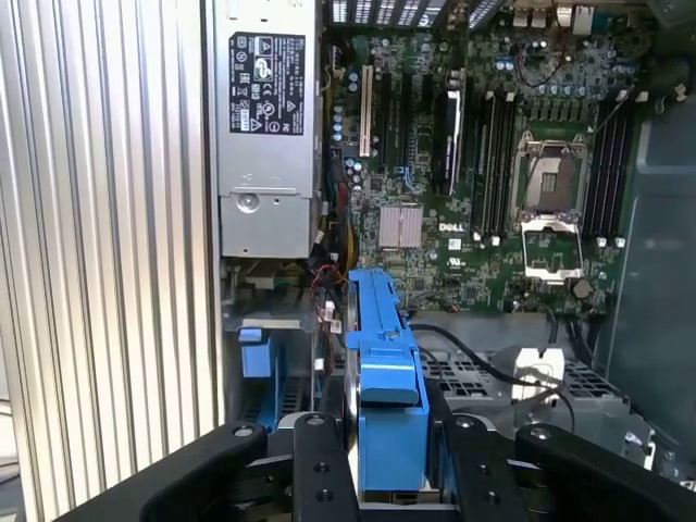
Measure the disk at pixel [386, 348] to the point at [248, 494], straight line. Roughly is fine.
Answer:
Best guess: 6 cm.
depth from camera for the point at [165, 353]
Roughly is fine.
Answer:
Its depth is about 50 cm.
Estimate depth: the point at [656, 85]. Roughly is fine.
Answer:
About 42 cm.
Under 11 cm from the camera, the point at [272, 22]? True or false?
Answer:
false
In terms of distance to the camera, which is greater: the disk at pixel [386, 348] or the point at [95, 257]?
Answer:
The more distant is the point at [95, 257].
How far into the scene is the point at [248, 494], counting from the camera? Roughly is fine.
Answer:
10 cm from the camera.
